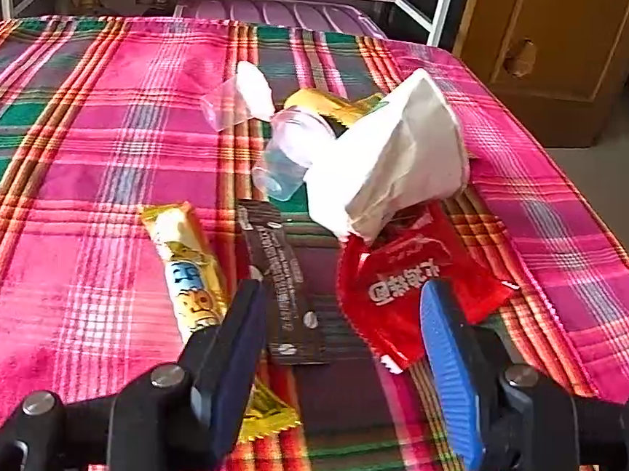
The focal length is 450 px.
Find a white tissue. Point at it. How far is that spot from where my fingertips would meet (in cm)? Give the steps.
Where the fingertips would meet: pixel (340, 291), depth: about 13.1 cm
White tissue: pixel (396, 158), depth: about 21.9 cm
Forward = object depth - fingertip depth = 21.9 - 13.1 = 8.8 cm
Right of the fingertips: about 2.7 cm
Down from the fingertips: about -4.2 cm
Total distance = sqrt(forward^2 + right^2 + down^2) = sqrt(8.8^2 + 2.7^2 + (-4.2)^2) = 10.1 cm
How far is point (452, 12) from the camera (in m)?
1.17
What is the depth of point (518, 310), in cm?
22.2
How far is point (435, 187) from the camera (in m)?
0.24
